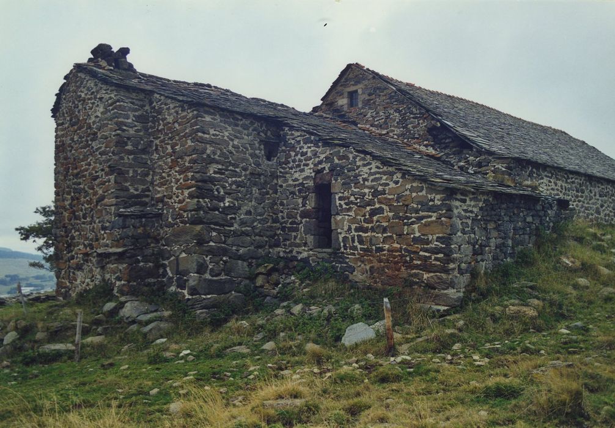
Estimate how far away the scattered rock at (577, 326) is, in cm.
742.2
